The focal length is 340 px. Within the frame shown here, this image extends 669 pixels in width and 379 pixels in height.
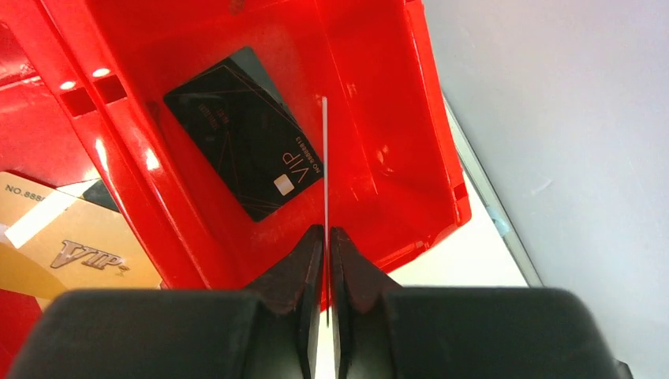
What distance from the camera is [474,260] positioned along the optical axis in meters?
0.284

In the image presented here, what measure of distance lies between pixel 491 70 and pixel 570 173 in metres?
0.094

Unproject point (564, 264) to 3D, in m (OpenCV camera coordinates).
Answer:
(0.216, 0.070, 0.314)

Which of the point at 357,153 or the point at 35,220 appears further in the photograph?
the point at 357,153

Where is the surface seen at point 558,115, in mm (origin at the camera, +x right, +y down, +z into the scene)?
(146, -47, 218)

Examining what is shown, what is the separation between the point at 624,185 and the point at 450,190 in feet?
0.474

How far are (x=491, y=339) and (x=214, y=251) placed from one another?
112mm

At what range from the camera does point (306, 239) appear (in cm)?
12.1

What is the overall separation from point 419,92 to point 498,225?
0.187m

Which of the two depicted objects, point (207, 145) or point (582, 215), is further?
point (582, 215)

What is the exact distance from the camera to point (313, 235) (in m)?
0.126

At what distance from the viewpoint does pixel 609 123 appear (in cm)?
19.7

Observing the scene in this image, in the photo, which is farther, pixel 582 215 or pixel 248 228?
pixel 582 215

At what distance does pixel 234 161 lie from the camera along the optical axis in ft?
0.626

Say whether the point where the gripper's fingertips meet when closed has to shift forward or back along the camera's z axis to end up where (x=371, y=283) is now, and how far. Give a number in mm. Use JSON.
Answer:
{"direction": "back", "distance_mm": 67}

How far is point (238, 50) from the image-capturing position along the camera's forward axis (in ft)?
0.591

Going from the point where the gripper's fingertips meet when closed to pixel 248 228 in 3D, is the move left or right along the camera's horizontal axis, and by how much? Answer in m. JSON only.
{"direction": "left", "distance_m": 0.046}

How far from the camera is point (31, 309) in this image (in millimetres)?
168

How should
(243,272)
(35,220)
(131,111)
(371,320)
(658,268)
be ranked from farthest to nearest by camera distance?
(658,268), (243,272), (35,220), (131,111), (371,320)

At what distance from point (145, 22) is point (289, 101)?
7.9cm

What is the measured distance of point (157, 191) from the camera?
11.3 cm

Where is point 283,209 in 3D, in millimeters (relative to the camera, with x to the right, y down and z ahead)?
(-29, 13, 208)

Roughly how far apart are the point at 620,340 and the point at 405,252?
1.008 feet

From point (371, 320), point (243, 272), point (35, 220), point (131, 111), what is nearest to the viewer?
point (371, 320)

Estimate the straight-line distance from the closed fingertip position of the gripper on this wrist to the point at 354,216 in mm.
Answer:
79

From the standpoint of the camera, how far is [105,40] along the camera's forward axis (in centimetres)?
9.9

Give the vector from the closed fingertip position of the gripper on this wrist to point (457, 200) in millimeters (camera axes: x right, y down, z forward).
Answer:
(63, -13, 13)
